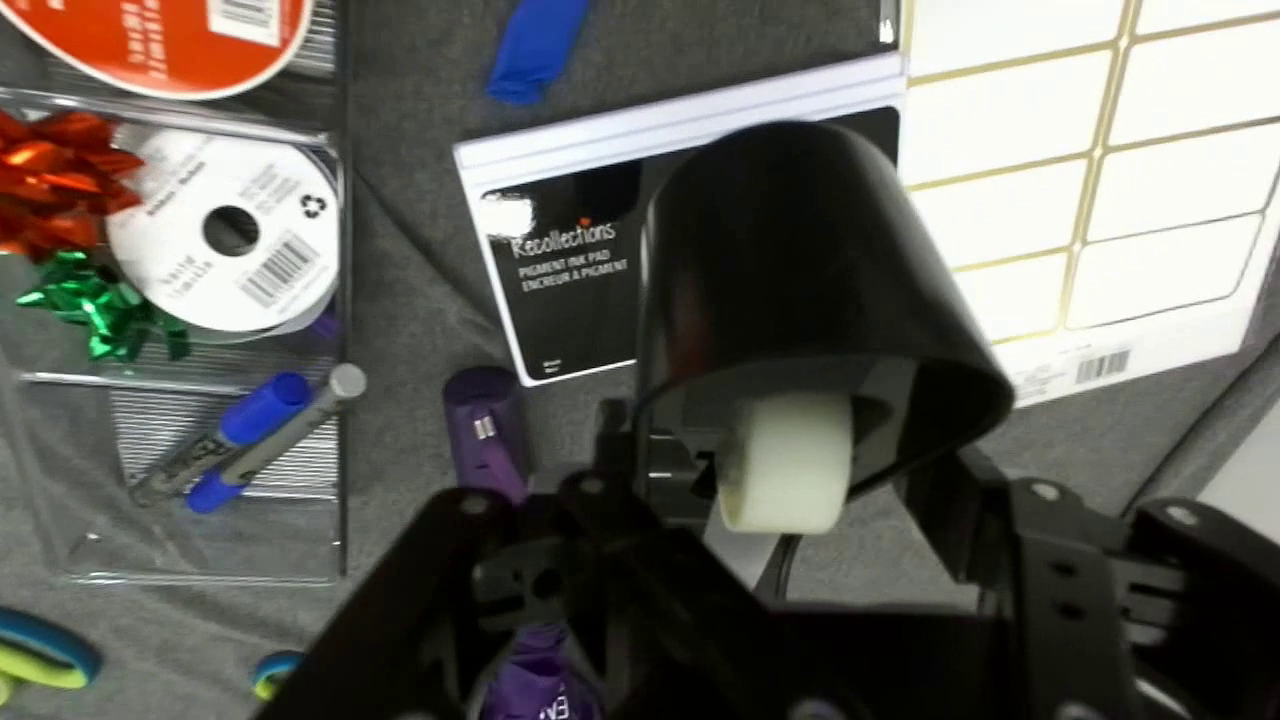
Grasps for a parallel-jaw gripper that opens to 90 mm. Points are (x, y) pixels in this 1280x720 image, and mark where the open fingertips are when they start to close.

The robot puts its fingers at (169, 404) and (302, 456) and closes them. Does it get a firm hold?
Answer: Yes

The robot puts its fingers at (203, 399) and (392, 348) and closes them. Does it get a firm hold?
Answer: Yes

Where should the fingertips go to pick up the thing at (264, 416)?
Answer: [[187, 408], [304, 458]]

